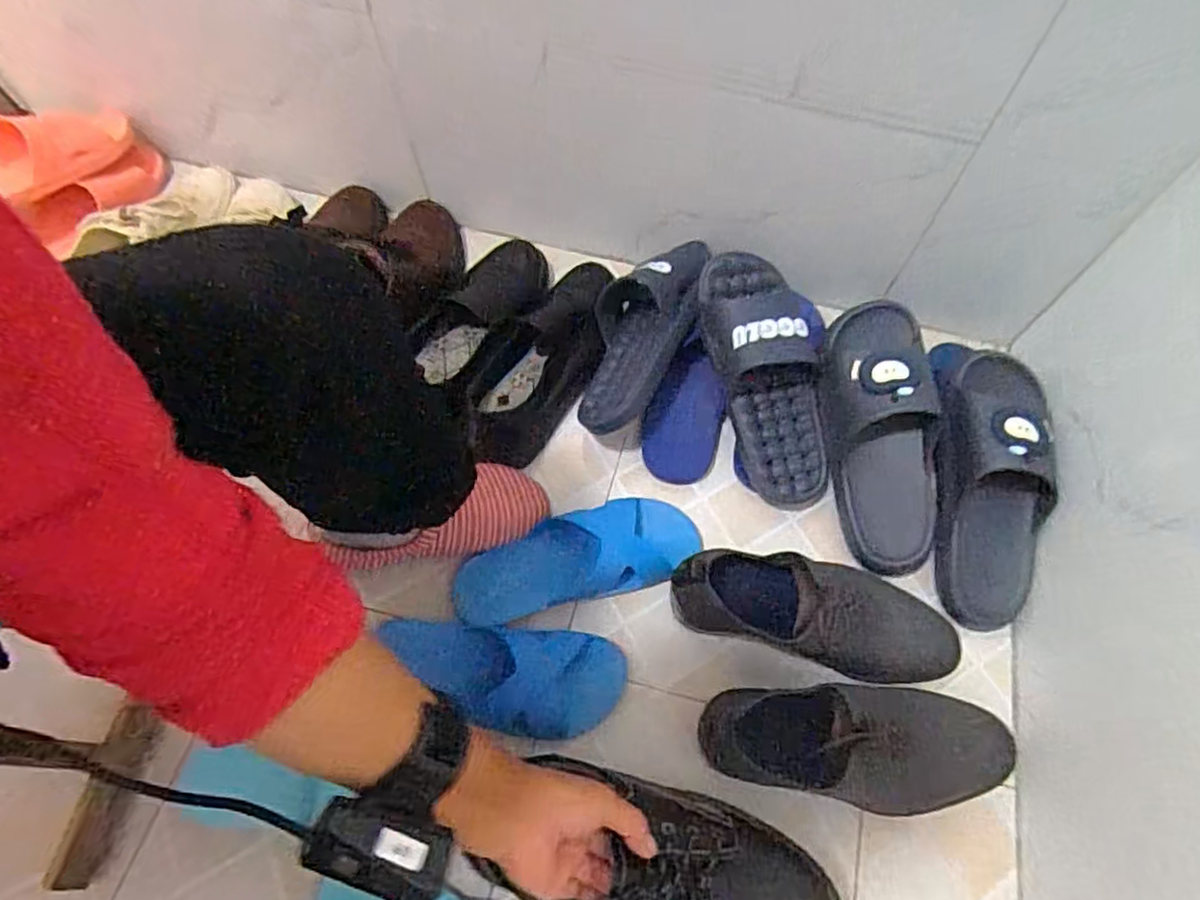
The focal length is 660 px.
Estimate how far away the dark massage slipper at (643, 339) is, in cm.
78.0
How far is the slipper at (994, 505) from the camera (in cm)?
67.2
